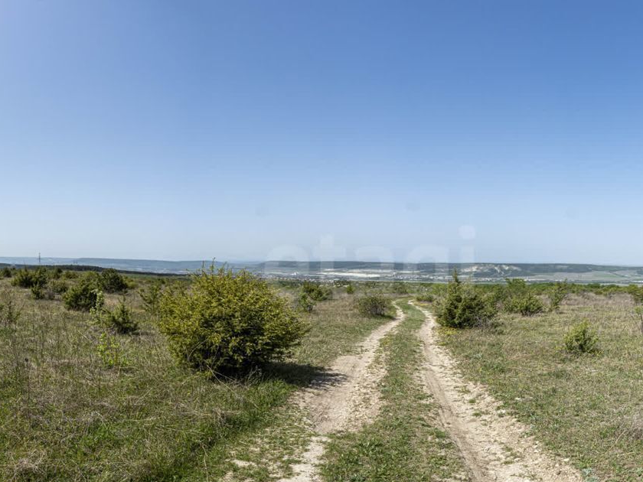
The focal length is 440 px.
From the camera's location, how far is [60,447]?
6801mm

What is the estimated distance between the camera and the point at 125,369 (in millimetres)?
11354

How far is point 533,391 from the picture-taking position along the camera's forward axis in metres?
10.5

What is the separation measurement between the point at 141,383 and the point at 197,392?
1.35 meters

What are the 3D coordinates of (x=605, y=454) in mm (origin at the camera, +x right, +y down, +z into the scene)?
(4602, 3470, 6596)

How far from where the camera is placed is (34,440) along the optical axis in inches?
275

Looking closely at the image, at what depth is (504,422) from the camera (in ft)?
28.9

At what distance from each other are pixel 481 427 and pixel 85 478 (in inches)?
276

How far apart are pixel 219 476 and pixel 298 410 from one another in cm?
339

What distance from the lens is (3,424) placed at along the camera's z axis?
7396 mm

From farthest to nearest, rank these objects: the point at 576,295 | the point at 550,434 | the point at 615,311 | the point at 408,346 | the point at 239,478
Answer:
the point at 576,295 → the point at 615,311 → the point at 408,346 → the point at 550,434 → the point at 239,478

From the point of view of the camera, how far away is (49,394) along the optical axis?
8.53 metres

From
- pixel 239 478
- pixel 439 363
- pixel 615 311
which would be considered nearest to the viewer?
pixel 239 478

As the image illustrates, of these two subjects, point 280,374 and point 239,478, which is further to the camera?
point 280,374

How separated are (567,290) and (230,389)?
179ft

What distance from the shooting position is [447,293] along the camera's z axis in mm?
23797

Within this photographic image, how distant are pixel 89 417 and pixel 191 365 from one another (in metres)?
3.90

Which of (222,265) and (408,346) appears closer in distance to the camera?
(222,265)

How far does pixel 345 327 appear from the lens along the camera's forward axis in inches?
972

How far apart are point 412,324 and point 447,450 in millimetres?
21268

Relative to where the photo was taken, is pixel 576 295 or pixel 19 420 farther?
pixel 576 295

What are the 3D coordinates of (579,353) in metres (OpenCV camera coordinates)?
(8.92, 3.90, 14.24)

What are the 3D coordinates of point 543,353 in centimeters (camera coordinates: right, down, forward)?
(797, 408, 1492)
